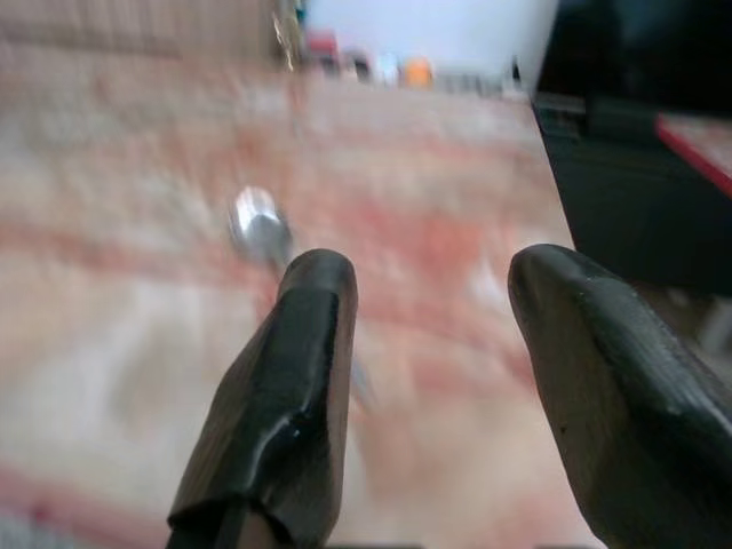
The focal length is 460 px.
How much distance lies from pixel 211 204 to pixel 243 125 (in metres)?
0.22

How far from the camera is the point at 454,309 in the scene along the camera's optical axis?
27.4 cm

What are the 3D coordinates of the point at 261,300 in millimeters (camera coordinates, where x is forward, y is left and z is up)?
(268, 61, -17)

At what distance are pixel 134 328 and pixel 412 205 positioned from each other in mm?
240

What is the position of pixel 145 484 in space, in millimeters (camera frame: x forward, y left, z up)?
(171, 82, -79)

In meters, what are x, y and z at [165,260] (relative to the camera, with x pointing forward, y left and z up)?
(0.296, 0.129, 0.007)

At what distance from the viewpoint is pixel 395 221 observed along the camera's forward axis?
0.37 metres

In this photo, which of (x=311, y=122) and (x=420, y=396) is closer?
(x=420, y=396)

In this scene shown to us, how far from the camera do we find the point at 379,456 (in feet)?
0.62

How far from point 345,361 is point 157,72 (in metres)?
0.89

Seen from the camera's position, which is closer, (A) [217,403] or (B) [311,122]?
(A) [217,403]

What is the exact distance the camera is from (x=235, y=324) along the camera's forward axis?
248mm

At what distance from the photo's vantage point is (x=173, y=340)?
235 mm

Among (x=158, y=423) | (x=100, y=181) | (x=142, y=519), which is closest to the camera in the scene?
(x=142, y=519)

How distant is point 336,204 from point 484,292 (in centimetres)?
15.3

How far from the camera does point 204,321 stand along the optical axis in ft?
0.81

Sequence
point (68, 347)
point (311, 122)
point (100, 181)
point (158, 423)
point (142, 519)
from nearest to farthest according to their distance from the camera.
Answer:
1. point (142, 519)
2. point (158, 423)
3. point (68, 347)
4. point (100, 181)
5. point (311, 122)

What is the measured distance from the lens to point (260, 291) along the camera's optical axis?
0.28 metres

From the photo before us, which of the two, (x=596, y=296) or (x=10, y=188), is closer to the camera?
(x=596, y=296)

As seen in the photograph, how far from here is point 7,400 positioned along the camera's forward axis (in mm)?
198

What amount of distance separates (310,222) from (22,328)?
19.0 cm

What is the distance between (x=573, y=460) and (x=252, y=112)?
0.61m

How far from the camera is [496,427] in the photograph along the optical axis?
8.07 inches
